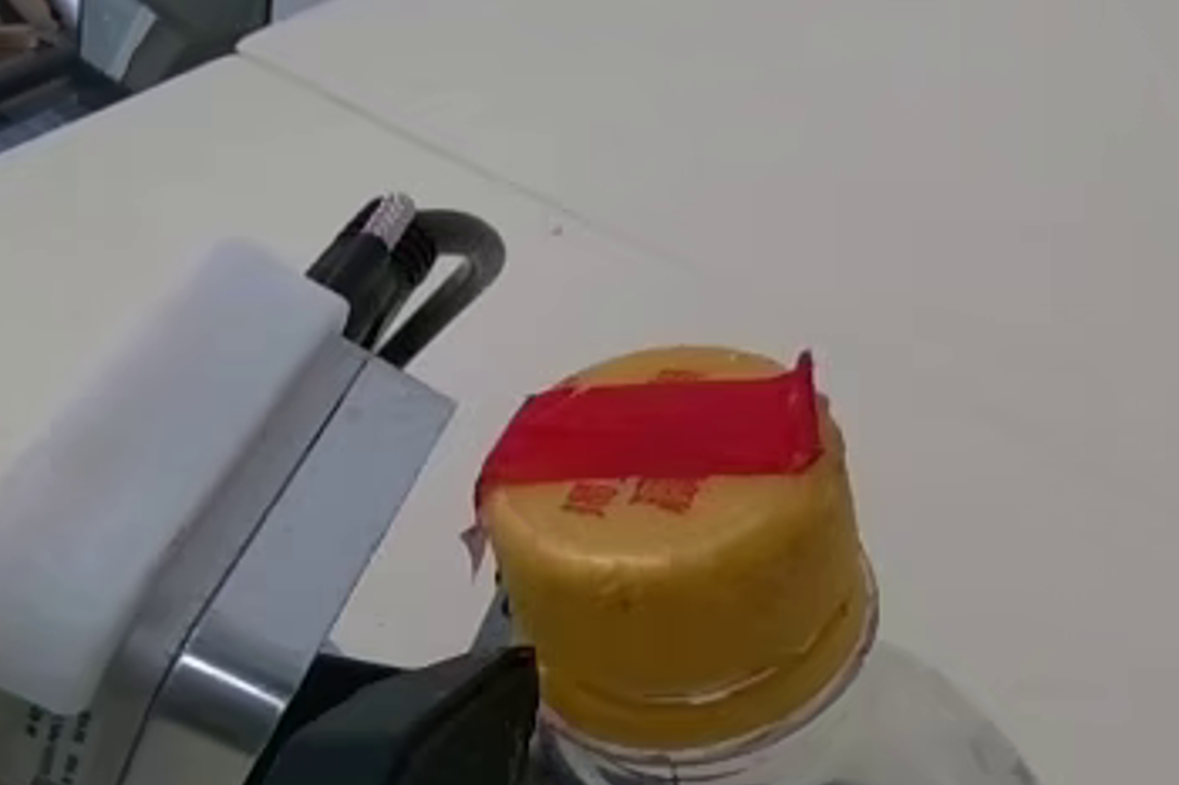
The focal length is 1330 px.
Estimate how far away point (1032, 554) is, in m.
0.331
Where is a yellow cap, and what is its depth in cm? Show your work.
Location: (688, 611)
Opposite edges: (522, 637), (861, 549)
Size in the image = √((861 − 522)² + (637 − 549)²) = 350 px
True size ≈ 2.8 cm
Depth = focal length × true size / size in the image = 1330 × 2.8 / 350 = 10.6 cm
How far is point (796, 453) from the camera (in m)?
0.100
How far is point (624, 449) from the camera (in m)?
0.104
